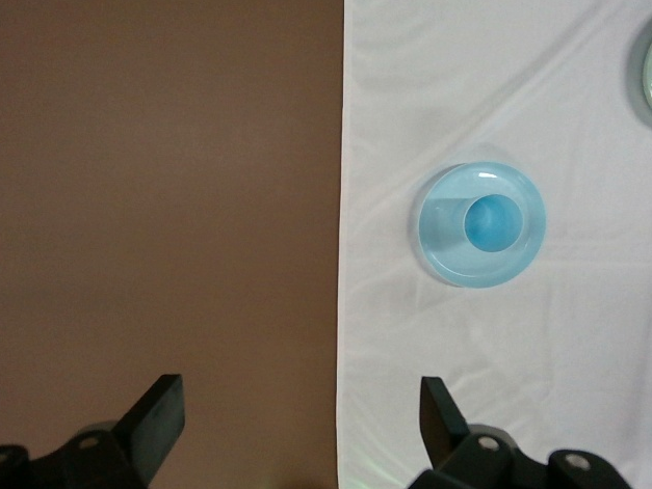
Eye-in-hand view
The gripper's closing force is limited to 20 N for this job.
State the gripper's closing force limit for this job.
The closing force limit is 20 N.
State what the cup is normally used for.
Holding drinks
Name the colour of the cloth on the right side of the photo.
White
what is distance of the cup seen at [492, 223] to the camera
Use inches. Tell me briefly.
Somewhere near 23.0 inches.
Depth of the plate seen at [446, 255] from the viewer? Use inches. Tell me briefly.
Roughly 23.4 inches from the viewpoint.
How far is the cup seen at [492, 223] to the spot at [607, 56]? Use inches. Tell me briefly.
Best guess: 10.7 inches.
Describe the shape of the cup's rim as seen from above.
Round
